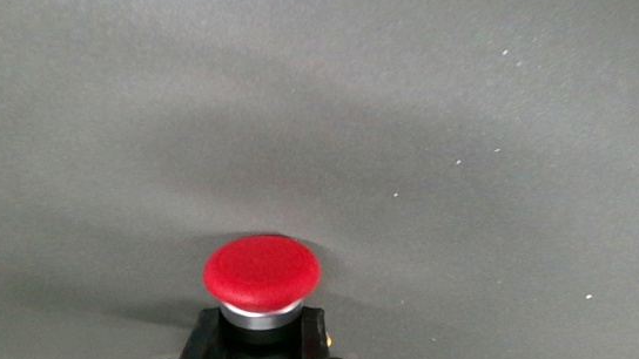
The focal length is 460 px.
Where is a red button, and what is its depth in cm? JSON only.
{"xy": [263, 272], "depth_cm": 14.9}
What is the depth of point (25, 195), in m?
0.160
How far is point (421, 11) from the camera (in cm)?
14.7
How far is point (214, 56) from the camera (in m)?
0.149
